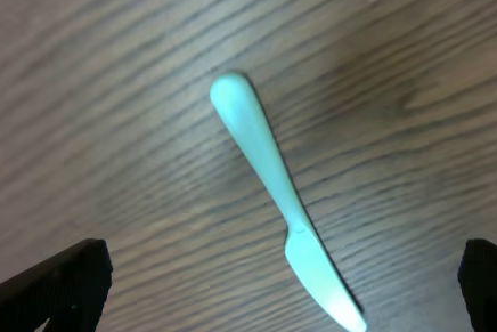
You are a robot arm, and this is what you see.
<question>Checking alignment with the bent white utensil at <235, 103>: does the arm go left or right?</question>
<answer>Left, judging by the image.</answer>
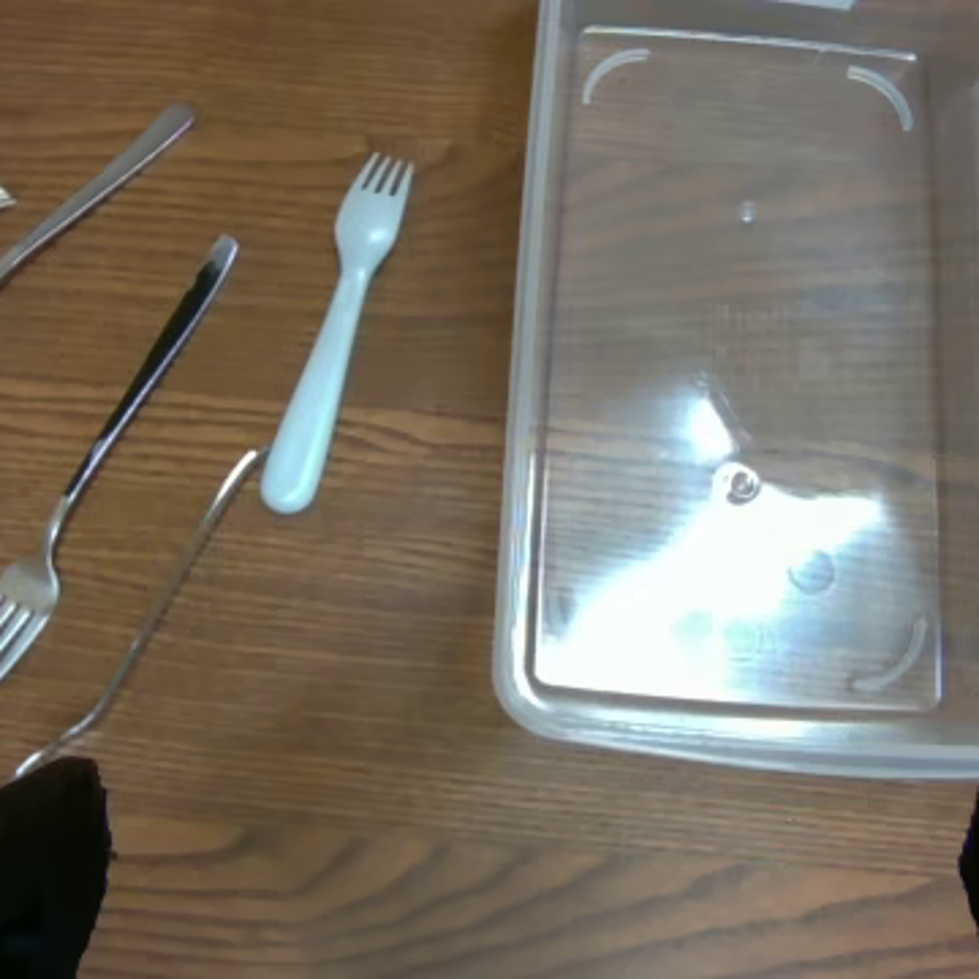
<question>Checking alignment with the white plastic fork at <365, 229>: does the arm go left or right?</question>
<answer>Left, judging by the image.</answer>
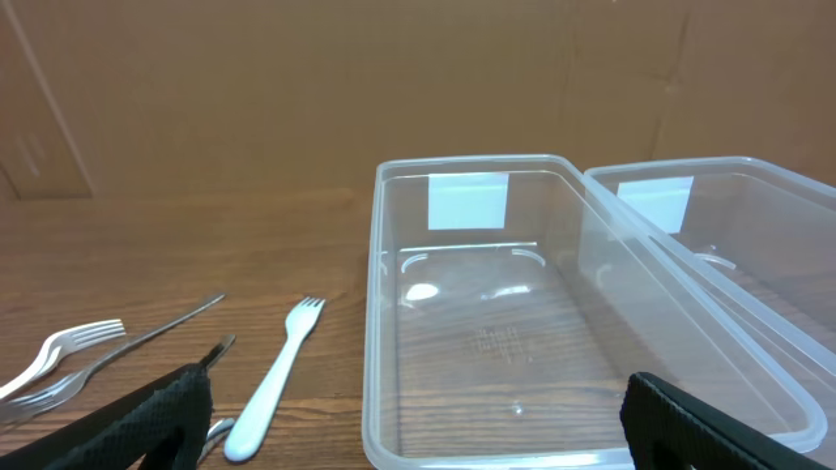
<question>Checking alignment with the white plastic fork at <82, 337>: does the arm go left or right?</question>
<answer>Left, judging by the image.</answer>
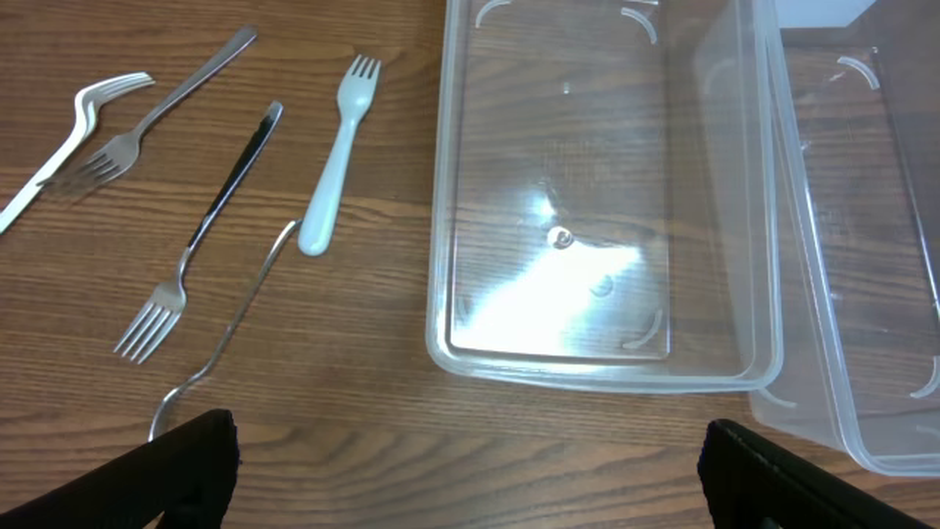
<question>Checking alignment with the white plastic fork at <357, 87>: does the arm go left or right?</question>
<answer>Left, judging by the image.</answer>
